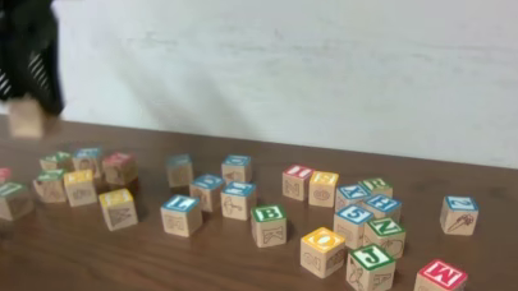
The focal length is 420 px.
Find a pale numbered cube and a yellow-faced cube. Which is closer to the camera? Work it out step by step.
Pale numbered cube: pixel (459, 207), depth: about 42.8 cm
Yellow-faced cube: pixel (322, 252), depth: about 36.4 cm
Comparison: 36.4 < 42.8
Answer: yellow-faced cube
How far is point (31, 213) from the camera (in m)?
0.465
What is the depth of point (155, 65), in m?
0.644
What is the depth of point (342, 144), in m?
0.630
